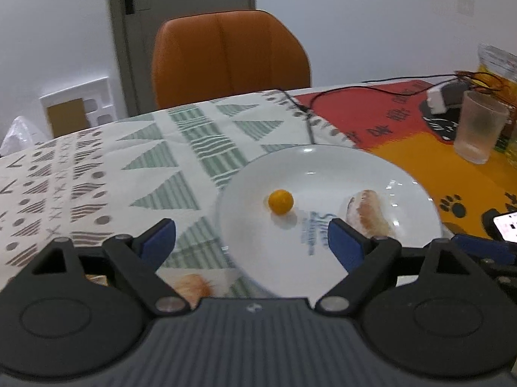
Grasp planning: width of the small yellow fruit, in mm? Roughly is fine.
24
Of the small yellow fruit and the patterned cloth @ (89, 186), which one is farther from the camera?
patterned cloth
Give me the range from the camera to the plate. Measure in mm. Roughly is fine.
237
